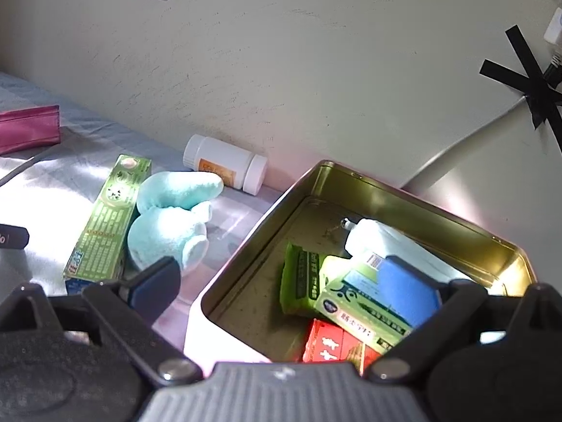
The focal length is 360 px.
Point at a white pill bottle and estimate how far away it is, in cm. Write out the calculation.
Position in the image: (227, 164)
Edges: (184, 148), (263, 178)
Size in pixels = √((263 - 184)² + (178 - 148)²) = 85 px
Physical size ≈ 10.9 cm
Depth = focal length × physical size / size in pixels = 360 × 10.9 / 85 = 46.2 cm
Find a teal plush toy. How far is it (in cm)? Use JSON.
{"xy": [172, 216], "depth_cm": 28.3}
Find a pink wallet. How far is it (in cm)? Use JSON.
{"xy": [25, 130], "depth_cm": 37.3}
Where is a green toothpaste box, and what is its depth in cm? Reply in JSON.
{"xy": [110, 216], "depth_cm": 29.7}
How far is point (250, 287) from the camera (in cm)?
31.1
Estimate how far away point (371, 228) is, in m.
0.36
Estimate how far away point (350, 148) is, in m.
0.44
